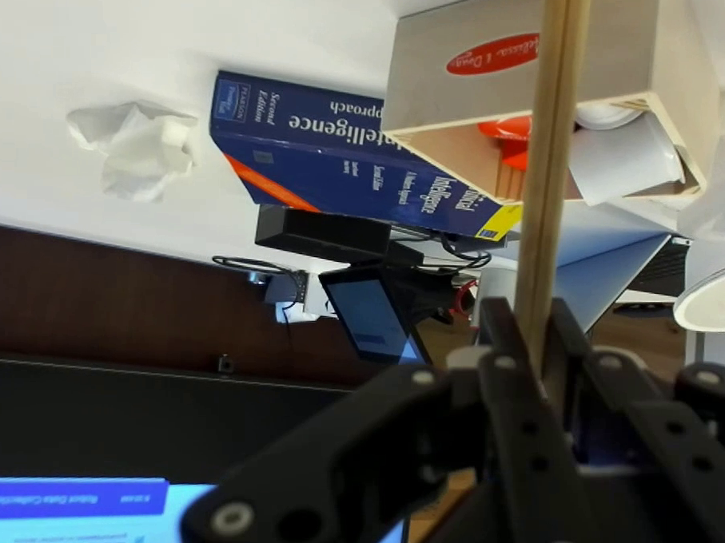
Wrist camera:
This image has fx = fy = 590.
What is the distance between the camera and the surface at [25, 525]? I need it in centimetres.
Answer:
Approximately 126.1 centimetres
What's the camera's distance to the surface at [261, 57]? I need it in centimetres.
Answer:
Approximately 36.1 centimetres
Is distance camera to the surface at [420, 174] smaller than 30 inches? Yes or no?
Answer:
Yes
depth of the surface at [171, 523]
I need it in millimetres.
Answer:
Approximately 1392 millimetres
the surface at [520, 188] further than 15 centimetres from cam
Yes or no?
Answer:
Yes
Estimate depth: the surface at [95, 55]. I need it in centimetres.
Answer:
Approximately 39.9 centimetres
